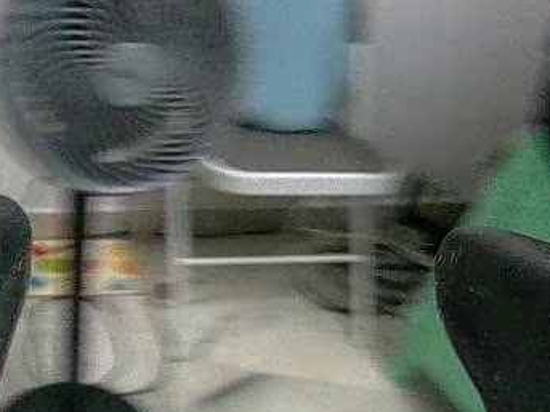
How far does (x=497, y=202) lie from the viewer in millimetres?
1118

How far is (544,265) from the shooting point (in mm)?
85

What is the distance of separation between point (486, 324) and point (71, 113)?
22.82 inches

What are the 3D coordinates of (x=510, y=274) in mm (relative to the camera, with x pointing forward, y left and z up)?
(89, -30, -9)

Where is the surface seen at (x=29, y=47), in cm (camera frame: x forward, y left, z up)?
(56.7, 22.3, 14.4)

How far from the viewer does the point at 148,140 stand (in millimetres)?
663

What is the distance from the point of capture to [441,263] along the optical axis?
0.11 m

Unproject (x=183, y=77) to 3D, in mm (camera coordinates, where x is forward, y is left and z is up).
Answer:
(656, 94, 130)

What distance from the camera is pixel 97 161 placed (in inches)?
25.22

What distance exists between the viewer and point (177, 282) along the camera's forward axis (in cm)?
118.8

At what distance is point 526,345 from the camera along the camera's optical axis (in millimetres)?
84

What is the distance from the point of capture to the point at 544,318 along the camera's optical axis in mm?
81

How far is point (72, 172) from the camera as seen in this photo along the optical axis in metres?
0.62
